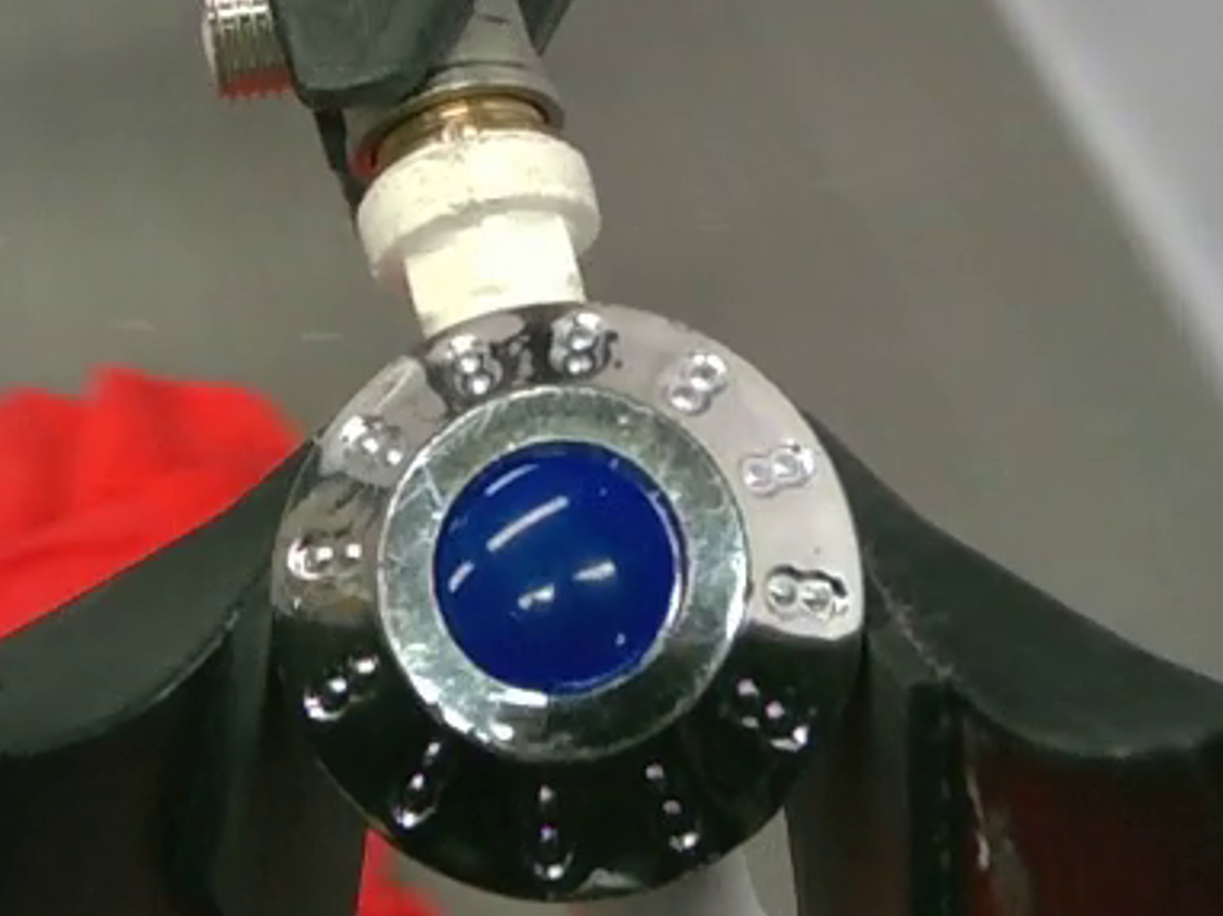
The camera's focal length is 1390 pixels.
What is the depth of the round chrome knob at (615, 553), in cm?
9.7
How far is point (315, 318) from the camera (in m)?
0.57
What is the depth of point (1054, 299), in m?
0.65
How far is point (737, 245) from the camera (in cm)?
62.9
